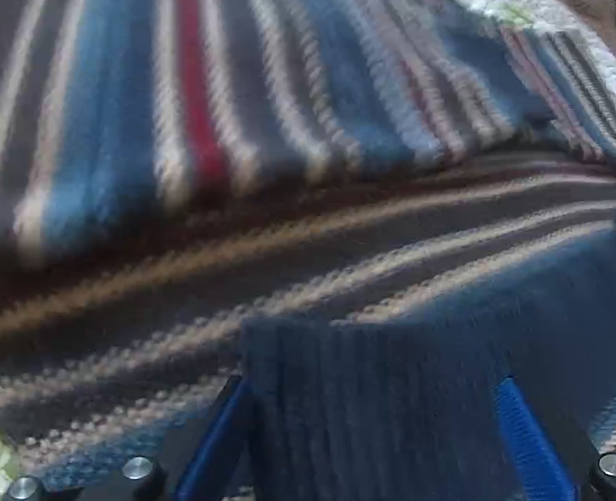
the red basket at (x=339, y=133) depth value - not in view
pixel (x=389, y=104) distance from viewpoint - 200 mm
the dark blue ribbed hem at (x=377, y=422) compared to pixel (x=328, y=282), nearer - the dark blue ribbed hem at (x=377, y=422)
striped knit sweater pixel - (x=209, y=120)
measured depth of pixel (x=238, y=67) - 168 mm
